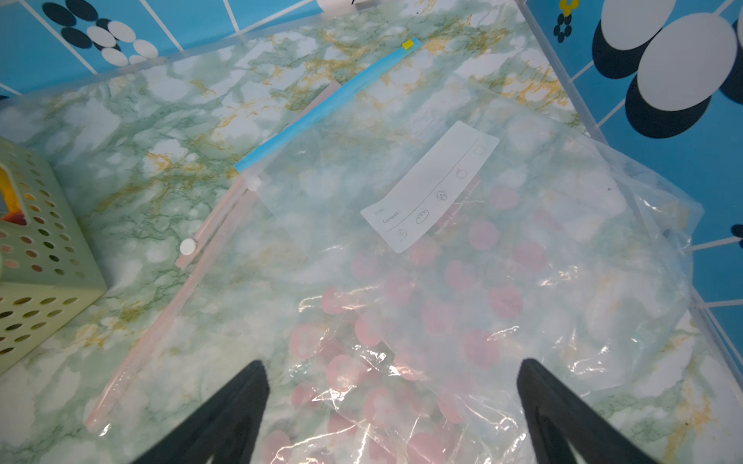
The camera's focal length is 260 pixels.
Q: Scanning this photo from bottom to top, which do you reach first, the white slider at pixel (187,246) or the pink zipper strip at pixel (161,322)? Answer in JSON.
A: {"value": "the pink zipper strip"}
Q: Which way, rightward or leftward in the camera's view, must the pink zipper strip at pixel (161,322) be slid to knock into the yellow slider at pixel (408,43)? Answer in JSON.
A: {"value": "rightward"}
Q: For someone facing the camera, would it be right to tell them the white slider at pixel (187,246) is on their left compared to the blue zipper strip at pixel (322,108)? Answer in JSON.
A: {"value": "no"}
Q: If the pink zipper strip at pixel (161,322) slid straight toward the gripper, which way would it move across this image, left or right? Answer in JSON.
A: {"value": "right"}
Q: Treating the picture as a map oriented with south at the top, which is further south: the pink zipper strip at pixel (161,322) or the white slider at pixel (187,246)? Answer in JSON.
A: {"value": "the white slider"}
